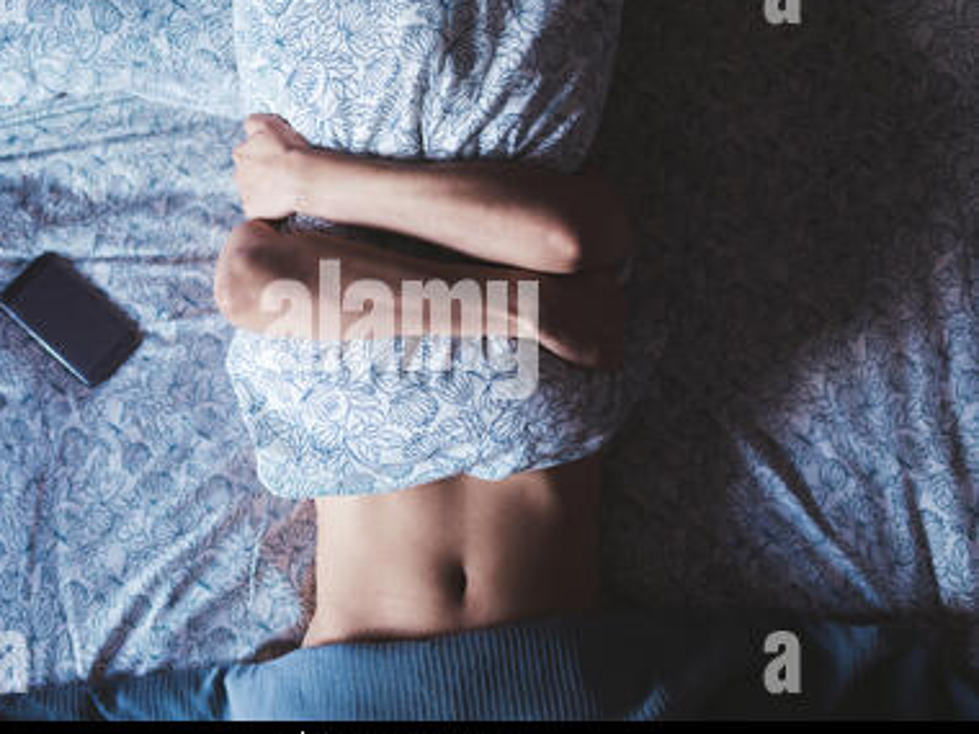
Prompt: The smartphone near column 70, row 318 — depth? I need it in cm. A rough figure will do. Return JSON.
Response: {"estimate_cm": 100}

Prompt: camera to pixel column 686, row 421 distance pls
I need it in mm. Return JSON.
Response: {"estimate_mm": 906}

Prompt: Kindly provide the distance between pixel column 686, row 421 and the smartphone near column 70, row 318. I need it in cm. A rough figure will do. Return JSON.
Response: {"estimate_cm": 61}

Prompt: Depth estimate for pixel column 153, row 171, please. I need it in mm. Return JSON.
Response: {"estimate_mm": 1049}

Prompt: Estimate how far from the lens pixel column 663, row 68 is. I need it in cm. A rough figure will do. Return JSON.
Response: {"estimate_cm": 96}

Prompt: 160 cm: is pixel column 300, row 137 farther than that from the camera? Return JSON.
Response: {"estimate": false}

